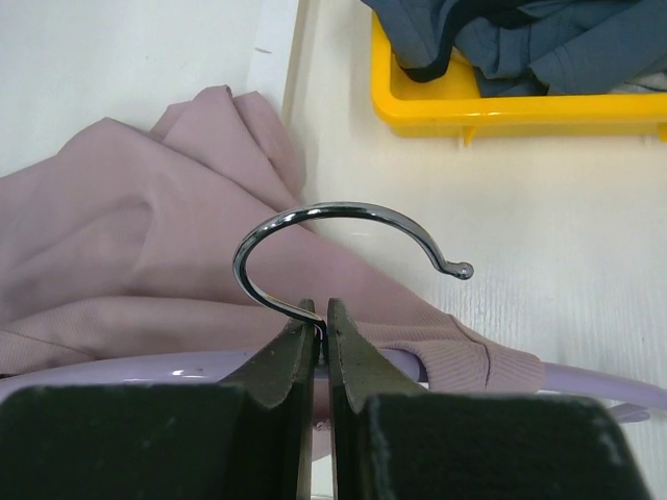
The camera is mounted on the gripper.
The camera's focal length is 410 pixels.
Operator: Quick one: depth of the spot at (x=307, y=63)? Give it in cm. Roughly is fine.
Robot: 31 cm
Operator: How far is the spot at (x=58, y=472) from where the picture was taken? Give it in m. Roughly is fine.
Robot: 0.03 m
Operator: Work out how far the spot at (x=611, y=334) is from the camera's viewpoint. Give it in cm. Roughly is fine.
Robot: 26 cm
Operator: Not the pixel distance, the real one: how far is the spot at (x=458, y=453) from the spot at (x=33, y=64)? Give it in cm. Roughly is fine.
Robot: 43 cm
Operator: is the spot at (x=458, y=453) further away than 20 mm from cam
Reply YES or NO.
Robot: YES
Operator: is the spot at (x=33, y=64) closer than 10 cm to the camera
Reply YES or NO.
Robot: NO
